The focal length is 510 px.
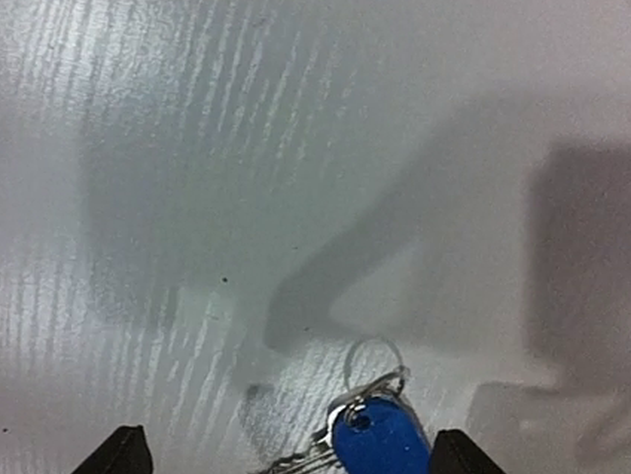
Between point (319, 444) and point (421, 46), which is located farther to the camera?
point (319, 444)

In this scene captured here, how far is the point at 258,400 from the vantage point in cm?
12.3

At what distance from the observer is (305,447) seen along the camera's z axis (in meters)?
0.125

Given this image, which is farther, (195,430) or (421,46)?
(195,430)

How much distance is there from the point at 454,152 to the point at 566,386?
0.227 feet

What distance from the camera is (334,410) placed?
122 millimetres

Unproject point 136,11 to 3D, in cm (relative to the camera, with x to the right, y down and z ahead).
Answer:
(-4.1, -5.1, 10.3)

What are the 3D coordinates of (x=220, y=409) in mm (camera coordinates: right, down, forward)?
(-24, 44, 124)

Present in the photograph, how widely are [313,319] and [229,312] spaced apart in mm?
20

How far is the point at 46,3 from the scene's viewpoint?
0.103m

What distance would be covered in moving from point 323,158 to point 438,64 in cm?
3.3

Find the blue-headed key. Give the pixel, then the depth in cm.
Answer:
[381, 456], 12.2 cm

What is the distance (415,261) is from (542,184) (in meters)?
0.035

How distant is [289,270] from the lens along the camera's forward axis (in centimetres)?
11.5

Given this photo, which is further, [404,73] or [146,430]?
[146,430]

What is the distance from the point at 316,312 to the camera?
0.384 feet

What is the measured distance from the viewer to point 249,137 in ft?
0.357

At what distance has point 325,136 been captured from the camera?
108 millimetres
